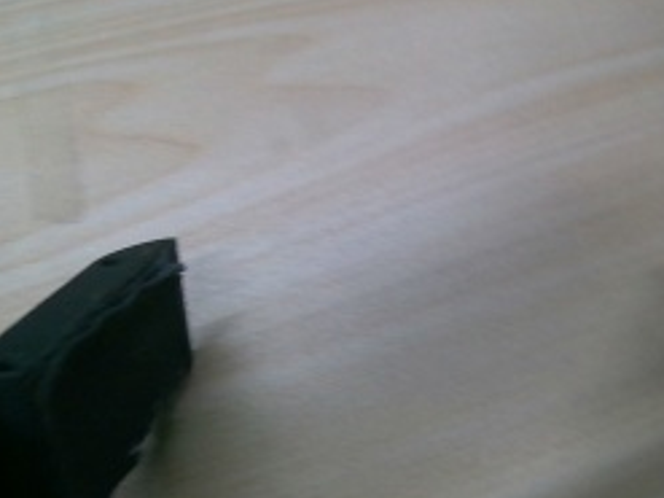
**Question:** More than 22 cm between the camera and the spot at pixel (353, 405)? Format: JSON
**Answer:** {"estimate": false}

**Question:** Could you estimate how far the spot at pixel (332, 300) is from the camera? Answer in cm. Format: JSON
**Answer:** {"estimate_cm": 12.2}

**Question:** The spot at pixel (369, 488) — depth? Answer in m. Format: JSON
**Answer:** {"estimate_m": 0.105}

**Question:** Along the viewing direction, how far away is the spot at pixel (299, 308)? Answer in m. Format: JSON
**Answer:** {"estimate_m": 0.122}

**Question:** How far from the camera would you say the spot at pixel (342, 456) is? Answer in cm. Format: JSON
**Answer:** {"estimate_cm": 10.8}

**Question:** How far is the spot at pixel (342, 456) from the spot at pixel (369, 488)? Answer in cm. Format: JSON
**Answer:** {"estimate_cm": 0.8}

